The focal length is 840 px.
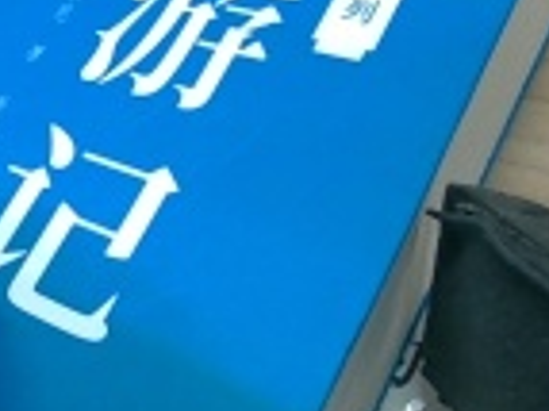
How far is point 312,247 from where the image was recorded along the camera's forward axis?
82 millimetres

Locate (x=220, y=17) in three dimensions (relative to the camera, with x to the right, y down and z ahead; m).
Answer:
(-0.006, -0.022, 0.097)

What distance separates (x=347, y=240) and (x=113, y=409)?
2.7cm

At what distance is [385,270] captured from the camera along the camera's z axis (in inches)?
3.13

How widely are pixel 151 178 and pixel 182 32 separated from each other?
2.0 centimetres

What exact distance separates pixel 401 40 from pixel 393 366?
0.138 feet

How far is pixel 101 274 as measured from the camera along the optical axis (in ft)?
0.276

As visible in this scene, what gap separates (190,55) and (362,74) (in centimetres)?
1.9

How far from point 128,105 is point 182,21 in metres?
0.013

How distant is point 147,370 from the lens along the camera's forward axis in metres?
0.078

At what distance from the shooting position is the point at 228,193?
86 mm

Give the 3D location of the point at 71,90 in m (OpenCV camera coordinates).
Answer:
(-0.024, -0.014, 0.096)

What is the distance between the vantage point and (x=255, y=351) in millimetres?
78

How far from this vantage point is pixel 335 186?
8.4 cm

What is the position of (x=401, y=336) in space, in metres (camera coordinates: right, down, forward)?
(0.014, 0.015, 0.101)

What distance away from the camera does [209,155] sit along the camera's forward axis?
0.290ft

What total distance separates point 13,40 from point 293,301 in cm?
5.2

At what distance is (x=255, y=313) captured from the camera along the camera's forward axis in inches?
3.12
